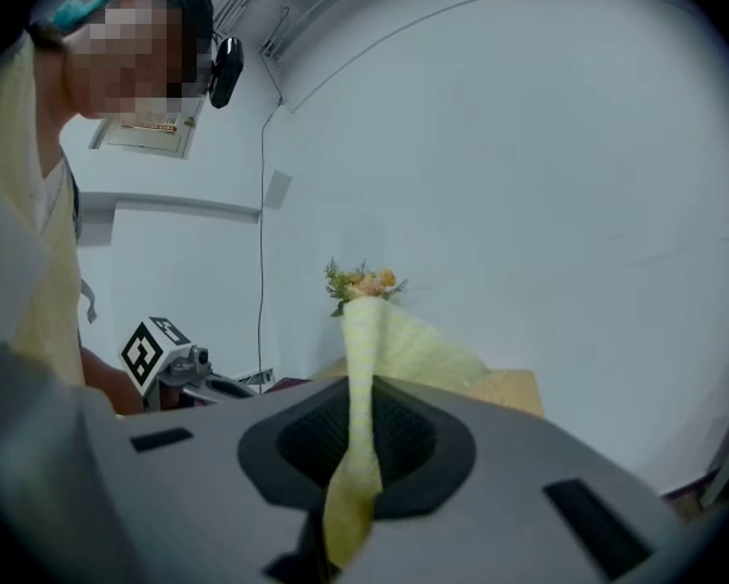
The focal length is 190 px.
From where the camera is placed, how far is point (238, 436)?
0.144ft

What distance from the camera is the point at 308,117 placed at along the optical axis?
0.77 meters

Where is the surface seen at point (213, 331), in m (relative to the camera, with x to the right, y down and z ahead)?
(-0.646, 0.177, 0.679)

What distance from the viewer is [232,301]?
759 millimetres

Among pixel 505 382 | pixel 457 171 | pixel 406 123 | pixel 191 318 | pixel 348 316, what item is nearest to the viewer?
pixel 348 316

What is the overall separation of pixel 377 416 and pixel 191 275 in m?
0.90

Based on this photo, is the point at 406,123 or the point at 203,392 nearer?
the point at 203,392

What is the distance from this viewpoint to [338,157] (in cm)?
67.0

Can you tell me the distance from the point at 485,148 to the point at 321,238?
64.6cm

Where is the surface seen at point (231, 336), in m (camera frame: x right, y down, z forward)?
(-0.597, 0.206, 0.738)

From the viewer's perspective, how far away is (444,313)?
1.648ft

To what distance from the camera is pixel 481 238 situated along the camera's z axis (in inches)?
16.77

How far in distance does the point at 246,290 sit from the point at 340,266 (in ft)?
1.63

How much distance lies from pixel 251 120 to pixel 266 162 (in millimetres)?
325

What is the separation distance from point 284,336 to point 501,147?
3.617 feet

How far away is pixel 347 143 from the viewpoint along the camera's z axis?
0.64 meters

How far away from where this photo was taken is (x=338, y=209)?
68.8 centimetres

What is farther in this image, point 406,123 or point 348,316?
point 406,123

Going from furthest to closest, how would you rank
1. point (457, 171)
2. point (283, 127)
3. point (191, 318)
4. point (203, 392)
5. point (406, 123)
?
point (283, 127) → point (191, 318) → point (406, 123) → point (457, 171) → point (203, 392)

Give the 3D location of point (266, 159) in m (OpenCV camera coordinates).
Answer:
(-0.532, -0.712, 0.819)

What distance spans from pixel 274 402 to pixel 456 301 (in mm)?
499

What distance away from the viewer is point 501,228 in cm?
39.3

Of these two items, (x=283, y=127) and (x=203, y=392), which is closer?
(x=203, y=392)
